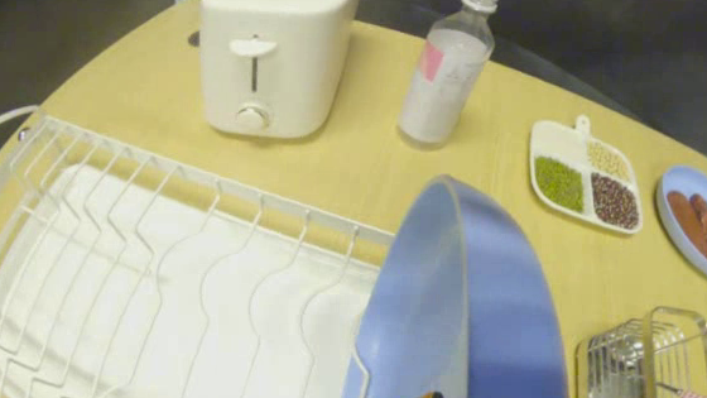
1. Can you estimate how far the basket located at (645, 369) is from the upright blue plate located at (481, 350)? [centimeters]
approximately 21.3 cm
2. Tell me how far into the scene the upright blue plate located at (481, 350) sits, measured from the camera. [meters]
approximately 0.082 m
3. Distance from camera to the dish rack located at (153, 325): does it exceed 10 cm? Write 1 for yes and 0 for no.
1
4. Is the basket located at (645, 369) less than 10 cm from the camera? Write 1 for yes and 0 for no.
0
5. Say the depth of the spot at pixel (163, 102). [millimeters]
approximately 416 mm
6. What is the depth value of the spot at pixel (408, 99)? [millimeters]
approximately 394 mm
